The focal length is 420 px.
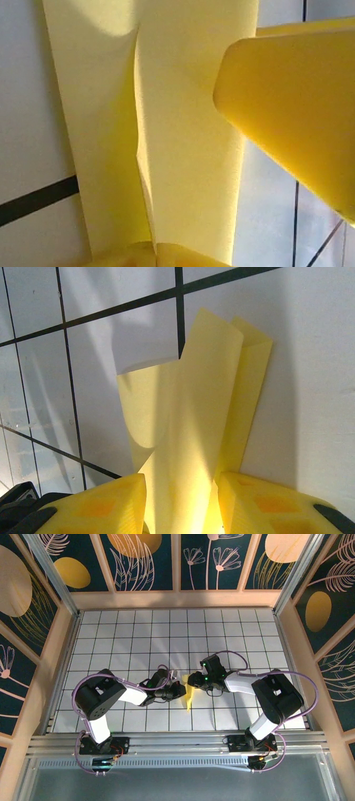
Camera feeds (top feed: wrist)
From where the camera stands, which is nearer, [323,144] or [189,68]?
[323,144]

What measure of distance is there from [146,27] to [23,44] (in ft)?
0.095

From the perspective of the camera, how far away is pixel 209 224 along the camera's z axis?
0.364ft

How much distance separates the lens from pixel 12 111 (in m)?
0.069

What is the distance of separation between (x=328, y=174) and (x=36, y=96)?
0.051 m

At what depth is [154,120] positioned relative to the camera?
0.094 metres

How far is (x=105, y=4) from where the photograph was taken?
0.263ft

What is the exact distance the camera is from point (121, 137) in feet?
0.293

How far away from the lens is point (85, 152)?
8.4 centimetres

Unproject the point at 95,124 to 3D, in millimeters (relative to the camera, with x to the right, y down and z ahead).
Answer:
(-17, -2, 84)

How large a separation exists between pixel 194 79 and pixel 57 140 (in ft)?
0.120

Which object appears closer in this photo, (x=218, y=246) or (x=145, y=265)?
(x=145, y=265)

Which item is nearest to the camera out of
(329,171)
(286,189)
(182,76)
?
(329,171)

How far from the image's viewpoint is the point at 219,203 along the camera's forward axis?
112 millimetres

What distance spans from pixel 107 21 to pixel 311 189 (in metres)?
0.049

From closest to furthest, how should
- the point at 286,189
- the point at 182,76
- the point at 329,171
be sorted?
the point at 329,171, the point at 182,76, the point at 286,189

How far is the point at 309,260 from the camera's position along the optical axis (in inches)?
9.11

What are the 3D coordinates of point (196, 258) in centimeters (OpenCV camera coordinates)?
(0.4, 2.4, 8.4)

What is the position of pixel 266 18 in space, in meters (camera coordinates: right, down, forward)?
(0.031, -0.041, 0.147)

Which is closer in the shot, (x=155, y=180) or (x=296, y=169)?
(x=296, y=169)

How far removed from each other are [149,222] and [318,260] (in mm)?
181

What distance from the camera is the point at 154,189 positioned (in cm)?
9.7
